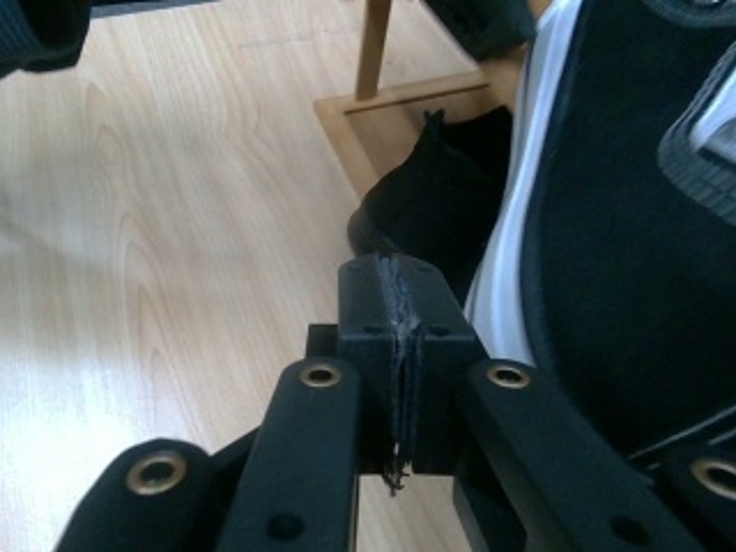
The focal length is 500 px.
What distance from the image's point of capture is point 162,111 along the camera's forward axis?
0.425 meters

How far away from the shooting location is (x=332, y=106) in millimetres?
440

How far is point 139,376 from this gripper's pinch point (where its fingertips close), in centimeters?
25.0

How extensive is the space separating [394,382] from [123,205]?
0.352 meters

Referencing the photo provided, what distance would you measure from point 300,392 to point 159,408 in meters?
0.266

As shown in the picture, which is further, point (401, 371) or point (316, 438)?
point (401, 371)

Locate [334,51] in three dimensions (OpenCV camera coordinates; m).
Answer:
(-0.034, -0.224, 0.496)

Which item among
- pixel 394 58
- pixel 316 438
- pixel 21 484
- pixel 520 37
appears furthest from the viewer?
pixel 394 58

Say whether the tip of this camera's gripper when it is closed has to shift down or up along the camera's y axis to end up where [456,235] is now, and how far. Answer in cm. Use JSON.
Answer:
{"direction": "up", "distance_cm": 3.0}

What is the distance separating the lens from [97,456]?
28.0 cm

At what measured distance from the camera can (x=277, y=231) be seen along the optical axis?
378mm

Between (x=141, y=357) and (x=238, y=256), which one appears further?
(x=238, y=256)

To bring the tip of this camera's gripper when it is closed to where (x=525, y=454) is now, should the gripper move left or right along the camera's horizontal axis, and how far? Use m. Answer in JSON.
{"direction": "right", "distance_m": 0.017}

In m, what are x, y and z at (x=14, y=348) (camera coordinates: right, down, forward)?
(-0.225, 0.046, 0.303)

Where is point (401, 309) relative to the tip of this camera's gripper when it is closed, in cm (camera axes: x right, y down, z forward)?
(0.5, 0.0, -2.1)

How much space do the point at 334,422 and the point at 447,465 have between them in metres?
0.029

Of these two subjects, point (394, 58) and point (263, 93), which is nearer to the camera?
point (263, 93)

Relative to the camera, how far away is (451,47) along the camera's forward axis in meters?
0.521

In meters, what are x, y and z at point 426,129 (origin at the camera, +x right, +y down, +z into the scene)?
(0.031, -0.079, 0.274)

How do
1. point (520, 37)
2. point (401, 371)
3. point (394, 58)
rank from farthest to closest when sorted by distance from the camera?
1. point (394, 58)
2. point (520, 37)
3. point (401, 371)

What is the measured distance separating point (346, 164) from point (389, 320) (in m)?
0.340

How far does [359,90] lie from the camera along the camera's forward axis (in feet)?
1.445

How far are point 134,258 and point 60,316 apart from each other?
0.061m

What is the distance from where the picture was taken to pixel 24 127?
1.300 feet

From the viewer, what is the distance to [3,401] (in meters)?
0.286

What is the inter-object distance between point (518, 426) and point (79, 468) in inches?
11.64

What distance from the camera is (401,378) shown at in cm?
8.3
